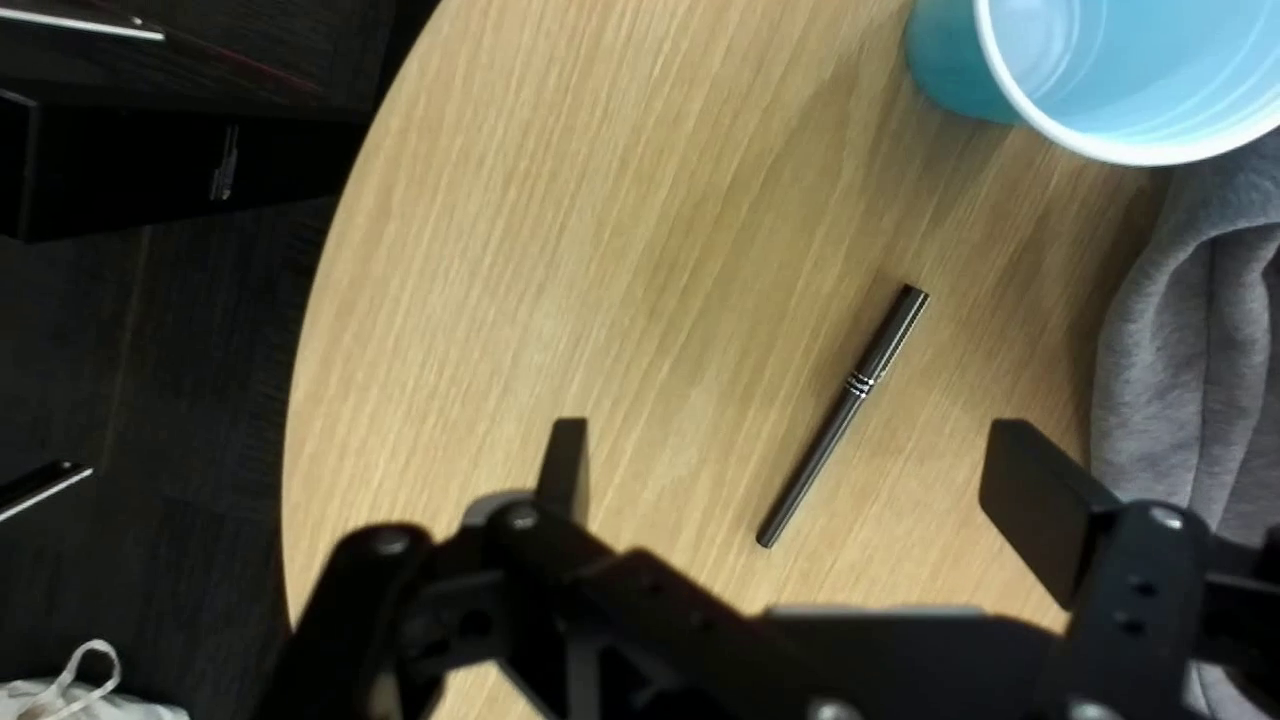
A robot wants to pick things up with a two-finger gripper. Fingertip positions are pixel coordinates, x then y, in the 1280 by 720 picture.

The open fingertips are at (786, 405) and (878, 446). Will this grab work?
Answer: Yes

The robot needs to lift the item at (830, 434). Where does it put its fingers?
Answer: [[819, 394], [867, 416]]

